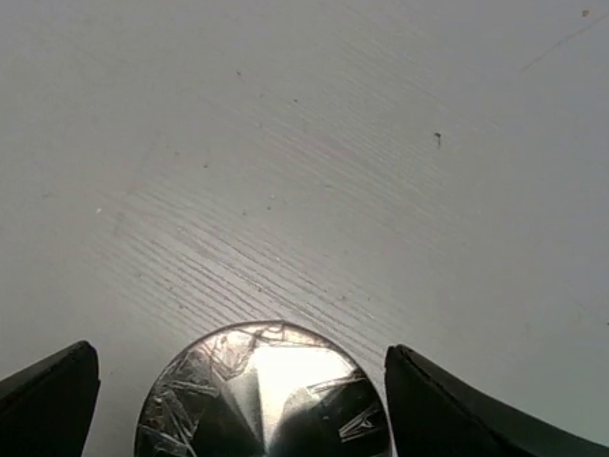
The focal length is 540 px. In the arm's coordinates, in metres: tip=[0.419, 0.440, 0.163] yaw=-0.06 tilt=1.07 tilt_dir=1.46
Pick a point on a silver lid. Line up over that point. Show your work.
Silver lid: pixel (264, 433)
Going straight down, the gripper lands at: (240, 356)
Gap right in the picture ≈ 0.006 m
Gap up in the picture ≈ -0.021 m
Picture right, in the arm's axes = (cos(yaw), sin(yaw)) = (cos(-0.06), sin(-0.06)) = (0.998, -0.060)
Picture up, in the arm's axes = (-sin(yaw), cos(yaw)) = (0.060, 0.998)
Move = gap right × picture right + gap up × picture up = 0.006 × (0.998, -0.060) + (-0.021) × (0.060, 0.998) = (0.005, -0.021) m
Goal = tip + move = (0.419, 0.440) + (0.005, -0.021) = (0.424, 0.419) m
Distance to move = √(0.005² + (-0.021)²) = 0.022 m
Lined up already (within 0.02 m)? 0.022 ≥ 0.02, so no
